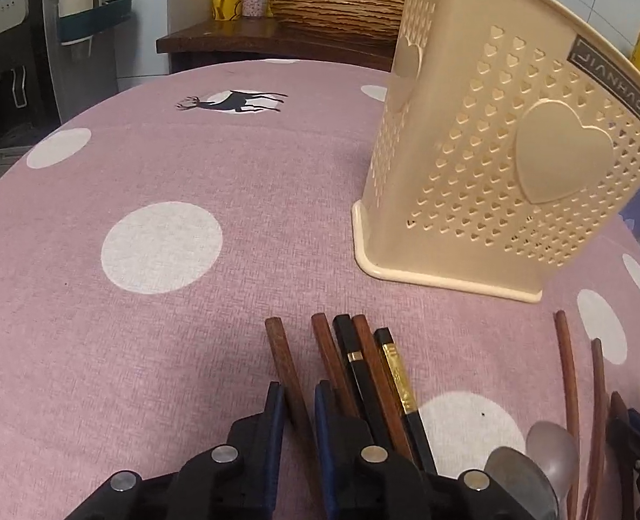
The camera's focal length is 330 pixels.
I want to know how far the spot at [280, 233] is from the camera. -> 18.6 cm.
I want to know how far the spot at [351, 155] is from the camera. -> 25.8 cm.
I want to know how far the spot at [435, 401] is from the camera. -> 13.4 cm.
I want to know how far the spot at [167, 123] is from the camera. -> 26.1 cm.
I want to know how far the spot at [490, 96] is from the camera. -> 9.6 cm.
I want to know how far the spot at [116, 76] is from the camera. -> 68.0 cm.
